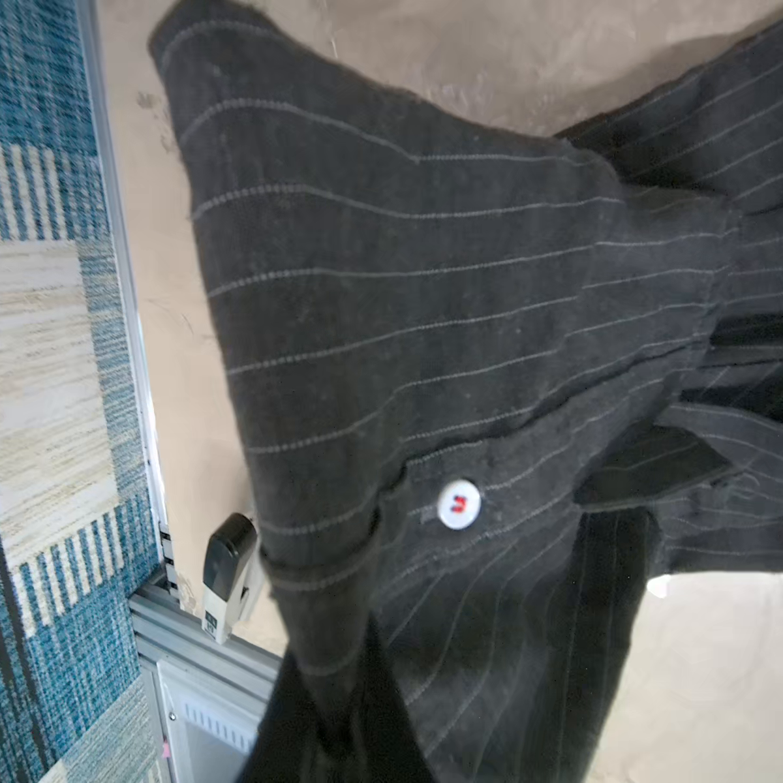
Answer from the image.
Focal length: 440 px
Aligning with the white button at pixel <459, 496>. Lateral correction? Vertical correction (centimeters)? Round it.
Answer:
right: 3 cm, then up: 1 cm
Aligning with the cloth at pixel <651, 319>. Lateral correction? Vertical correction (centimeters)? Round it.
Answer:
right: 12 cm, then up: 3 cm
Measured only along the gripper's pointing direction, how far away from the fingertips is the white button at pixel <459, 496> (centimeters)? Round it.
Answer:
~3 cm
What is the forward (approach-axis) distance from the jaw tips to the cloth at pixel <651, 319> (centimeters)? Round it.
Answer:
~9 cm
